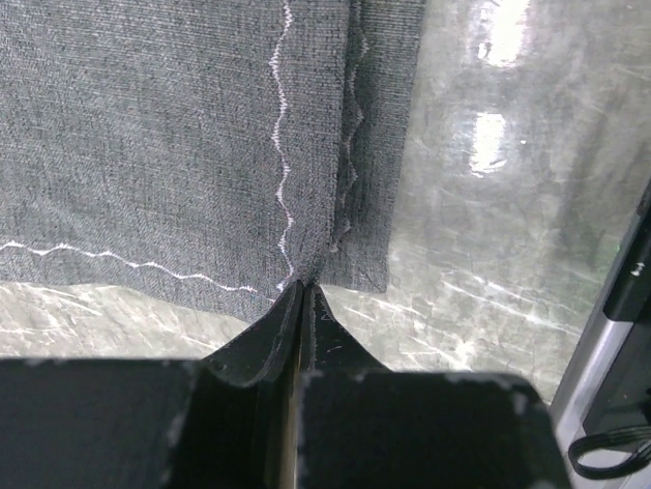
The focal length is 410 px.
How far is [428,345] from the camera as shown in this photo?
204 millimetres

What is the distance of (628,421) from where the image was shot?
0.652ft

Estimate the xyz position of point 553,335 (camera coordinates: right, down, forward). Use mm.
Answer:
(107, 42, 189)

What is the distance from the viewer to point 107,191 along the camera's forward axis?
0.17m

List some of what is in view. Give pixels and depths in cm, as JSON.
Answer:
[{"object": "cloth", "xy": [200, 132], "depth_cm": 15.4}]

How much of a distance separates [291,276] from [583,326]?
13.5 centimetres

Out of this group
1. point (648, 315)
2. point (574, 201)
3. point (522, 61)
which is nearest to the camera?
point (522, 61)

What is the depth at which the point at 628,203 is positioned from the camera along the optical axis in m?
0.15

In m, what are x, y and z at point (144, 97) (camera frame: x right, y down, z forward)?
(-0.067, -0.055, 0.150)

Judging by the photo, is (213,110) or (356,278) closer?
(213,110)

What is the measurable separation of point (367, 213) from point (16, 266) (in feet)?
0.58

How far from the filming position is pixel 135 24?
136 mm

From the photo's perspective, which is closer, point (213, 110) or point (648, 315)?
point (213, 110)

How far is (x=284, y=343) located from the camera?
9.0 cm

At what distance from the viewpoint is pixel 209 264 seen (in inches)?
7.46

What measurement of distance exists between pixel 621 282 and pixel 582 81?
88mm

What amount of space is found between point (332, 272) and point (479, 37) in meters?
0.11

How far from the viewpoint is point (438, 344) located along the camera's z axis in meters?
0.20
